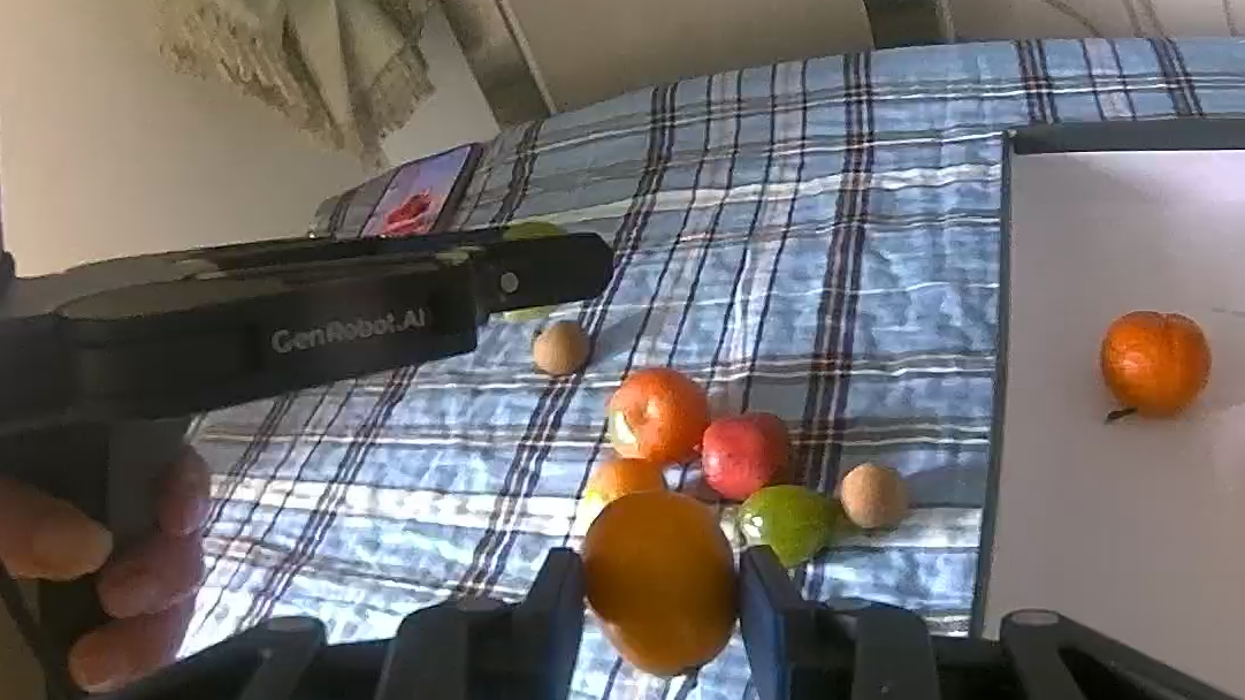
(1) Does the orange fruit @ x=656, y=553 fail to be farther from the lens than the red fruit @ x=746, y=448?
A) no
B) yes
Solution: B) yes
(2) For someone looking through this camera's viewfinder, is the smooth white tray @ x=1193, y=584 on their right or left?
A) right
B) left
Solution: A) right
